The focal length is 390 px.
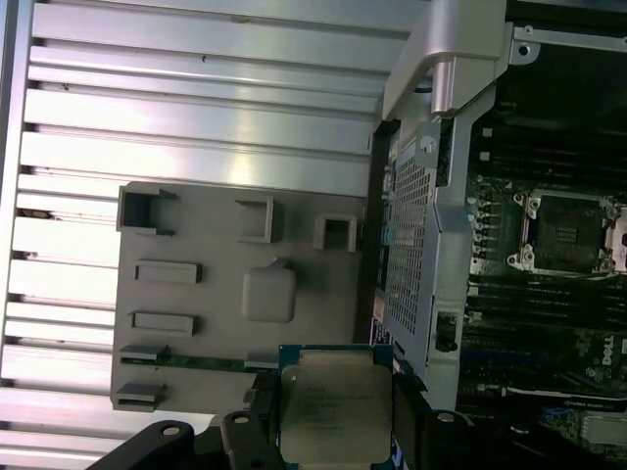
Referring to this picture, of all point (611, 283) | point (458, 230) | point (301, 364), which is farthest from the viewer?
point (611, 283)

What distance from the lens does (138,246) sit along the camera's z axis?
1.148ft

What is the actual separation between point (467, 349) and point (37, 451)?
1.340 feet

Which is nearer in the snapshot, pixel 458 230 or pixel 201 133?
pixel 458 230

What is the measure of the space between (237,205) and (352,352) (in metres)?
0.230

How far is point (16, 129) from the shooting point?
35.3 centimetres

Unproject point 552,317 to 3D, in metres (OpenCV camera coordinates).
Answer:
(0.214, 0.070, 0.344)

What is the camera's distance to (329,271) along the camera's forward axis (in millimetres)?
354

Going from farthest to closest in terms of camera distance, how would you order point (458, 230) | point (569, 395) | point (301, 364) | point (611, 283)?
point (611, 283) → point (569, 395) → point (458, 230) → point (301, 364)

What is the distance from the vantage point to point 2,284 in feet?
1.160

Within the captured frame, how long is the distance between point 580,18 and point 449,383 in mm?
194

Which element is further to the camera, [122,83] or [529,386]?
[122,83]

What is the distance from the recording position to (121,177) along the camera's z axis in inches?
14.04

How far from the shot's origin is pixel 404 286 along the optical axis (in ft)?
0.818

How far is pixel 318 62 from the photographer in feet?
1.176

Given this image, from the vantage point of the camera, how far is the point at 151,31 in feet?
1.166

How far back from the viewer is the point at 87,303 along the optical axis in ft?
1.171

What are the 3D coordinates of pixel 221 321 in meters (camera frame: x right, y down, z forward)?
(-0.083, 0.074, 0.351)

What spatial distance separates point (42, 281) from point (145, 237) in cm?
10.8

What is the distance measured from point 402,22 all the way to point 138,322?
36.6 centimetres

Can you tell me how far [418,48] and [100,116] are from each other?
293mm

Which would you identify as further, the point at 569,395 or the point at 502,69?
the point at 569,395

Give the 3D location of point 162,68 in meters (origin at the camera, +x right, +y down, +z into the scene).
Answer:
(-0.140, -0.160, 0.357)
